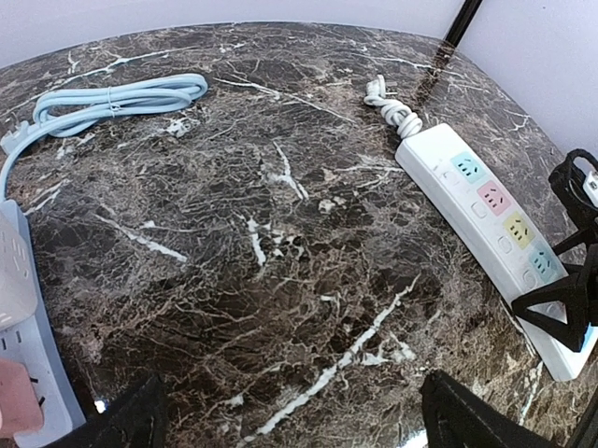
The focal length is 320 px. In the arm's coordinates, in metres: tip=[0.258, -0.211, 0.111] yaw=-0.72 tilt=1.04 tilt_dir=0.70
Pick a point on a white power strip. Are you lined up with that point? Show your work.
White power strip: at (472, 200)
Going straight down, the gripper lands at: (257, 405)
Gap right in the picture ≈ 0.193 m
Gap up in the picture ≈ 0.168 m
Picture right, in the arm's axes = (cos(yaw), sin(yaw)) = (cos(-0.72), sin(-0.72)) = (0.752, -0.659)
Picture up, in the arm's axes = (-sin(yaw), cos(yaw)) = (0.659, 0.752)
Move = gap right × picture right + gap up × picture up = 0.193 × (0.752, -0.659) + 0.168 × (0.659, 0.752) = (0.256, -0.001) m
Target = tip + move = (0.258, -0.211) + (0.256, -0.001) = (0.514, -0.212) m
Distance to move = √(0.256² + (-0.001)²) = 0.256 m
Lined up (within 0.02 m)? 0.256 ≥ 0.02, so no
